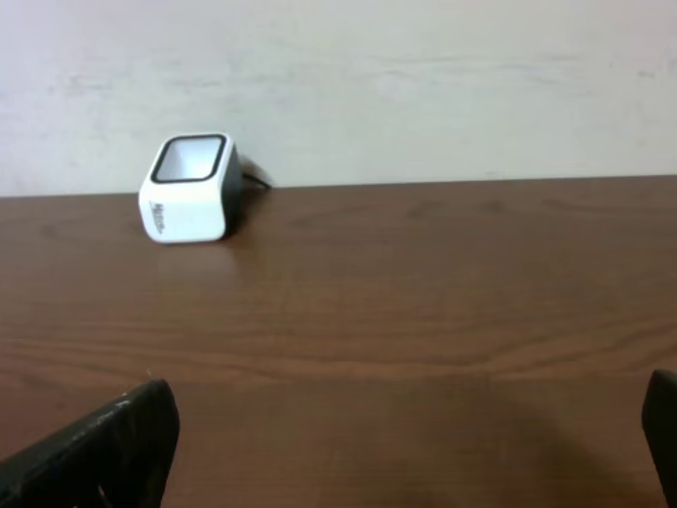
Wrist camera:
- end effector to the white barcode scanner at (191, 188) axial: 38.4 cm
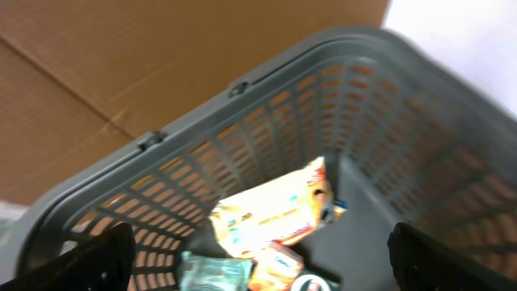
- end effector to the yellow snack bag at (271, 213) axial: 24.6 cm
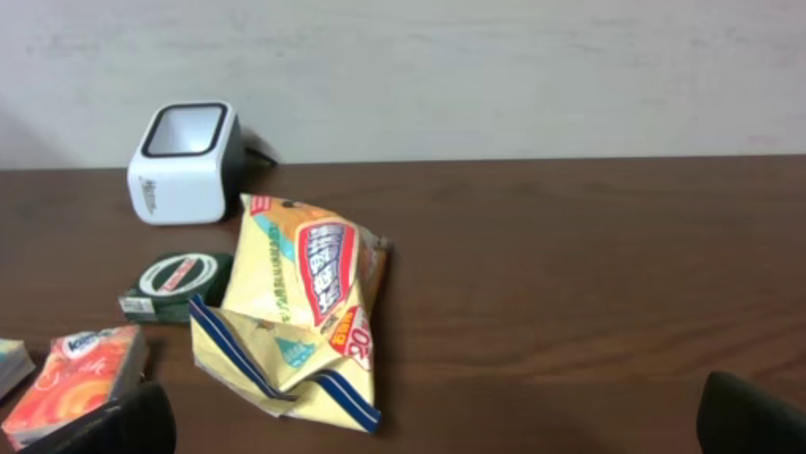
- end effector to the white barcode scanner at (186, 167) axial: 38.2 cm
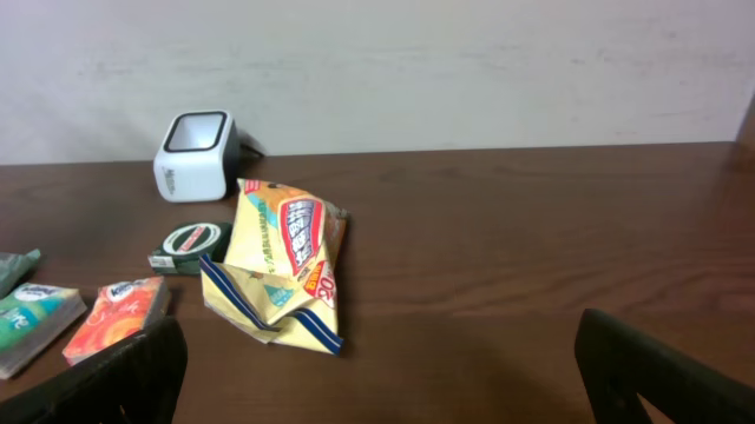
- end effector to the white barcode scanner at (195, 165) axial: 37.9 cm
